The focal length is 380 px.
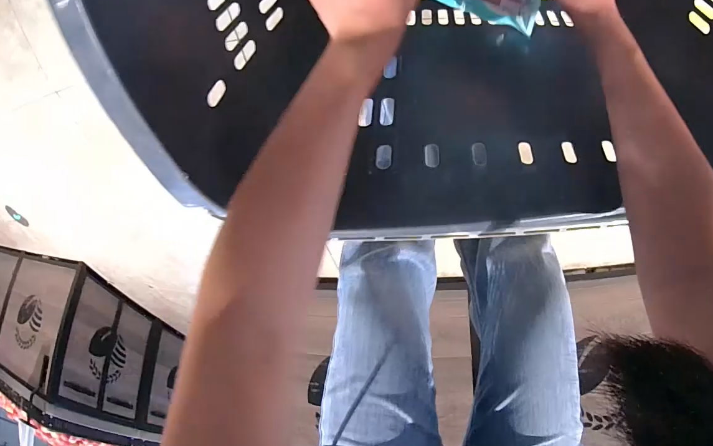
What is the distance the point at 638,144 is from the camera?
0.186 meters

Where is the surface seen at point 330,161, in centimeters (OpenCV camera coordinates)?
(-1.5, -3.4, 21.1)

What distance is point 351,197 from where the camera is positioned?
280 mm

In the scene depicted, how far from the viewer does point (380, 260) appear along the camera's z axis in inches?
15.83

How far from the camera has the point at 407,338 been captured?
1.237 feet

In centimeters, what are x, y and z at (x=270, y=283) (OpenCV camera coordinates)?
(-4.1, 2.8, 17.6)

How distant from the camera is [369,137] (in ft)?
0.986

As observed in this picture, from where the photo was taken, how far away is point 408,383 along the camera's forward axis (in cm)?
37.0

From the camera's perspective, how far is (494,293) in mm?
419

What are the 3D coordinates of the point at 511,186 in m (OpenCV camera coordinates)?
(0.111, -0.026, 0.259)

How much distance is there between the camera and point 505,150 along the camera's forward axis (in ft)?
0.894

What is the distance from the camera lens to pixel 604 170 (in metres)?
0.249
